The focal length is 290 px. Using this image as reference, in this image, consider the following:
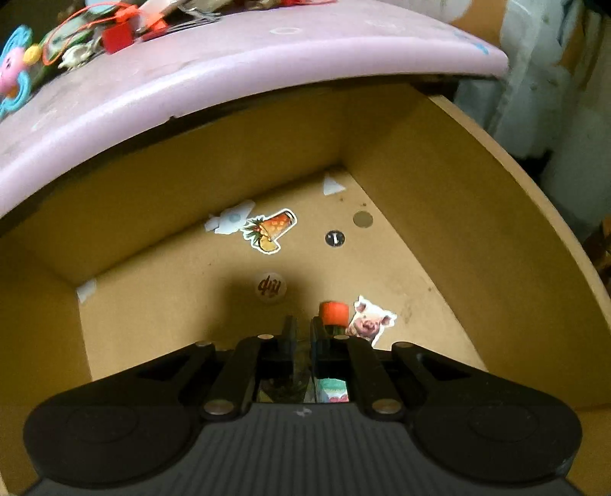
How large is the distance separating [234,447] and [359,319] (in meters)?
0.197

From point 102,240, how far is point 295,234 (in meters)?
0.186

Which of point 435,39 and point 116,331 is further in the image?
point 116,331

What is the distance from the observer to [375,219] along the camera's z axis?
278 millimetres

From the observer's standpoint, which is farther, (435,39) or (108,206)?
(108,206)

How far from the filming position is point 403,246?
264 mm

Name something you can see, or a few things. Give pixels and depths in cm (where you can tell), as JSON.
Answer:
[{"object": "pig sticker", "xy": [368, 320], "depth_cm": 23.2}, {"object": "red block", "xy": [118, 36]}, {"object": "open drawer", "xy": [458, 213], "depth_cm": 17.9}, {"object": "pink worktop", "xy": [267, 72], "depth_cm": 9.2}]

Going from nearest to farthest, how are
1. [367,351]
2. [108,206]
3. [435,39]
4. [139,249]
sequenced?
1. [367,351]
2. [435,39]
3. [108,206]
4. [139,249]

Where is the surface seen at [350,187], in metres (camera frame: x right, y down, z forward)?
(0.050, -0.070, 0.296)

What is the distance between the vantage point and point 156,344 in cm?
22.4

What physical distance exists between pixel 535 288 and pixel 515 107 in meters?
0.161

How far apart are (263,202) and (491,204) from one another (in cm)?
21.2

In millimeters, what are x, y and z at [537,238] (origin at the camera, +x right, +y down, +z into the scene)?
(131, -9, 120)

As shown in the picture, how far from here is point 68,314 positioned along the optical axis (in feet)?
0.691

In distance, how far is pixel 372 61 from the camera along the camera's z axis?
104 mm

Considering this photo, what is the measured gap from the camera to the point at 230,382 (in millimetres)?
69

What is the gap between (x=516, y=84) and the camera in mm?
155

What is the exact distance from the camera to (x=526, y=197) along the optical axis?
118mm
